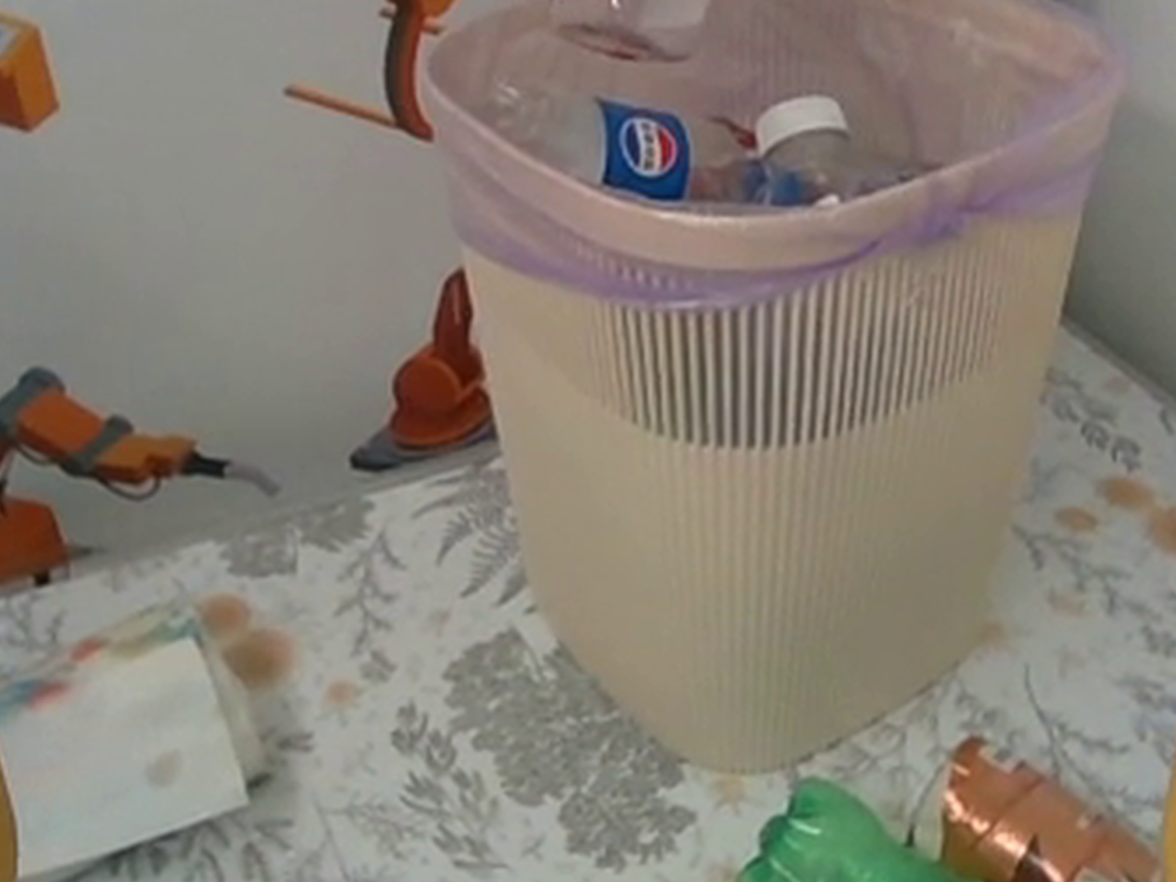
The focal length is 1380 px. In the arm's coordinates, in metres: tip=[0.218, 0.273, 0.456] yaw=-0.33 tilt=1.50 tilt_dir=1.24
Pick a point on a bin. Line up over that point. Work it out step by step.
Bin: pixel (785, 498)
Spot straight below the gripper: below the picture
Error right in the picture ~ 0.071 m
Error up in the picture ~ 0.354 m
Picture right, in the arm's axes = (cos(yaw), sin(yaw)) = (cos(-0.33), sin(-0.33)) = (0.946, -0.324)
Picture up, in the arm's axes = (-sin(yaw), cos(yaw)) = (0.324, 0.946)
Move = error right * picture right + error up * picture up = 0.071 * (0.946, -0.324) + 0.354 * (0.324, 0.946) = (0.182, 0.312) m
Target = tip + move = (0.218, 0.273) + (0.182, 0.312) = (0.400, 0.585) m
Distance to move = sqrt(0.182**2 + 0.312**2) = 0.361 m
Lined up before moving (within 0.02 m)? 0.361 >= 0.02, so no
